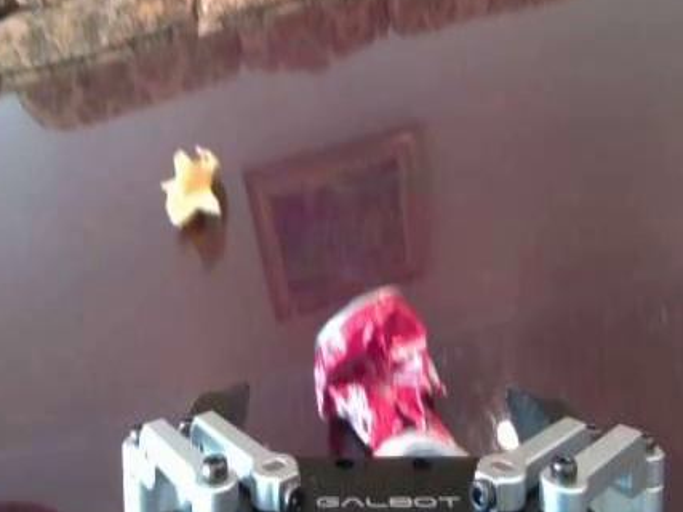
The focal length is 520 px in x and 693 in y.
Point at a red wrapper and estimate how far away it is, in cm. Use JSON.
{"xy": [376, 370], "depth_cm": 26.9}
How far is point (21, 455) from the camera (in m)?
0.32
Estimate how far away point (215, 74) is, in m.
0.67
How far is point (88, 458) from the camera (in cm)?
30.4
